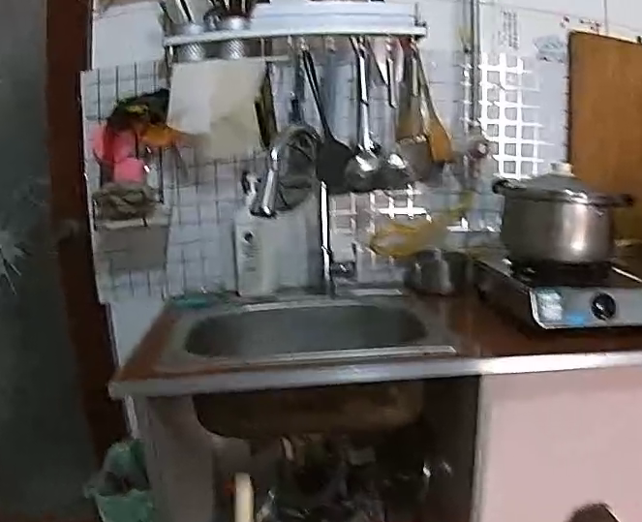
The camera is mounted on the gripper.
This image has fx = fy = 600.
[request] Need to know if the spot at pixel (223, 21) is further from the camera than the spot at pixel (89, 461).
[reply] No.
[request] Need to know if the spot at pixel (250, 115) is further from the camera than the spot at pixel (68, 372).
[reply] No.
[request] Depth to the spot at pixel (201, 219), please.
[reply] 145 centimetres.
